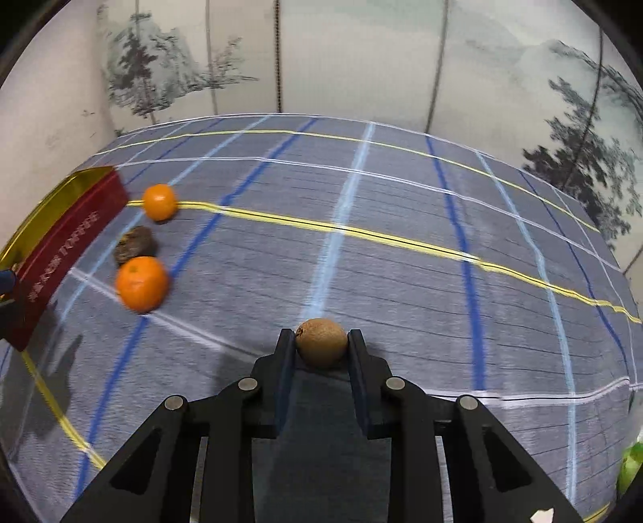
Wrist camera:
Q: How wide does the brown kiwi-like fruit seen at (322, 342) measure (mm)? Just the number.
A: 24
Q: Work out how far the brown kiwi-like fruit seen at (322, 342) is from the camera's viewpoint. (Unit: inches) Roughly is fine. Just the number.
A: 4
